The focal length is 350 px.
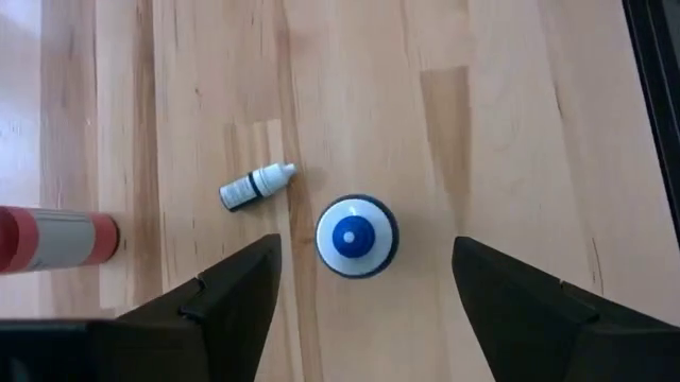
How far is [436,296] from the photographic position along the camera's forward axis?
21.7 centimetres

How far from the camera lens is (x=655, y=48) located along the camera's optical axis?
8.72 inches

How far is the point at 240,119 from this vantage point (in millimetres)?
238

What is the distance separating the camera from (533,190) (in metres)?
0.220

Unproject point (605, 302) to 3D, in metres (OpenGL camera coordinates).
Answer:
(0.049, -0.020, -0.064)

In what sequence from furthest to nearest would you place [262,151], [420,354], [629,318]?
1. [262,151]
2. [420,354]
3. [629,318]

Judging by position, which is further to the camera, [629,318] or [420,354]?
[420,354]

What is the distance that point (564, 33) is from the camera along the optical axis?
23.0 cm

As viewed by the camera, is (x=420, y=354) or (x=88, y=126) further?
(x=88, y=126)

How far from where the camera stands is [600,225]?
215mm

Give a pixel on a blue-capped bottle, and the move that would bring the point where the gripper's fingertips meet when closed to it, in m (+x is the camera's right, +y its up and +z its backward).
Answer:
(356, 233), offset (-0.005, 0.006, -0.008)

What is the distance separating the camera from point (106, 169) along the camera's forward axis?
240 mm

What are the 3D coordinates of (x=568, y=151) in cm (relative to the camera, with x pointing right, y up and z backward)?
(14.7, 2.8, -22.2)

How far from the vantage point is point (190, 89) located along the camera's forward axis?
24.3 cm

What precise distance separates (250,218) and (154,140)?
0.293ft

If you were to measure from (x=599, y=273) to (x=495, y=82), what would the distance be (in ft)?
0.454

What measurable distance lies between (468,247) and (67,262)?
0.723ft

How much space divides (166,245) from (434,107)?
0.665 ft
